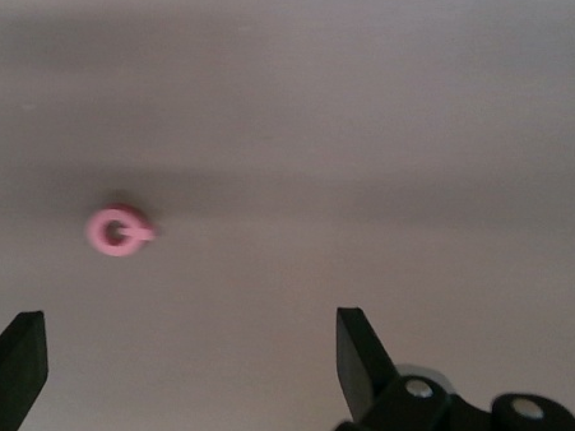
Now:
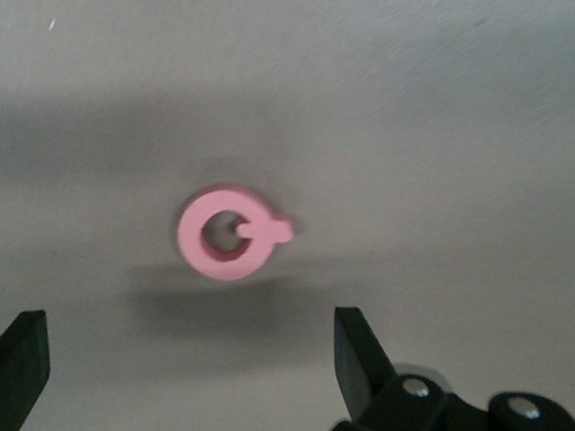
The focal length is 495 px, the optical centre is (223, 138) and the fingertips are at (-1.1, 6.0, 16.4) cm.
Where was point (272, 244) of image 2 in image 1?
[142, 240]
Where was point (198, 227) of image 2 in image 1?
[97, 226]
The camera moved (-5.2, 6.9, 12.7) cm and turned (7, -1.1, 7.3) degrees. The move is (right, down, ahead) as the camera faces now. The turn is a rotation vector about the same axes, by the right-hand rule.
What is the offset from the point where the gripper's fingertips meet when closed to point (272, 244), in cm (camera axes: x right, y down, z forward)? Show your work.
Same point in image 1: (142, 240)
Lens distortion: small
Corrected for the turn = (142, 240) rotated by (-7, 1.1, -7.3) degrees = (167, 314)
Shift in x = 167 − 272 = -105 px
Pixels from centre = 167 − 223 = -56 px
Depth = (focal length × move right − pixels from centre × move ahead) ÷ shift = (495 × (-5.2) − (-56) × 12.7) ÷ (-105) = (-2574 − (-711.2)) ÷ (-105) = -1862.8 ÷ (-105) = 17.7 cm
Right of the camera = (x − centre x) × depth ÷ focal length = (272 − 223) × 17.7 ÷ 495 = 1.8 cm
Down from the camera = (y − centre y) × depth ÷ focal length = (244 − 138) × 17.7 ÷ 495 = 3.8 cm
Offset = (right, down, depth) − fingertips = (1.8, 3.8, 17.7) − (-1.1, 6.0, 16.4) = (2.9, -2.2, 1.3) cm
Between the fingers? no
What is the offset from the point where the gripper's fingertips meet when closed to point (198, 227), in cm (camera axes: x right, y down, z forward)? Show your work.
Same point in image 1: (97, 226)
Lens distortion: small
Corrected for the turn = (97, 226) rotated by (-7, 1.1, -7.3) degrees = (120, 305)
Shift in x = 120 − 198 = -78 px
Pixels from centre = 120 − 223 = -103 px
Depth = (focal length × move right − pixels from centre × move ahead) ÷ shift = (495 × (-5.2) − (-103) × 12.7) ÷ (-78) = (-2574 − (-1308.1)) ÷ (-78) = -1265.9 ÷ (-78) = 16.2 cm
Right of the camera = (x − centre x) × depth ÷ focal length = (198 − 223) × 16.2 ÷ 495 = -0.8 cm
Down from the camera = (y − centre y) × depth ÷ focal length = (227 − 138) × 16.2 ÷ 495 = 2.9 cm
Offset = (right, down, depth) − fingertips = (-0.8, 2.9, 16.2) − (-1.1, 6.0, 16.4) = (0.3, -3.1, -0.2) cm
Between the fingers? no
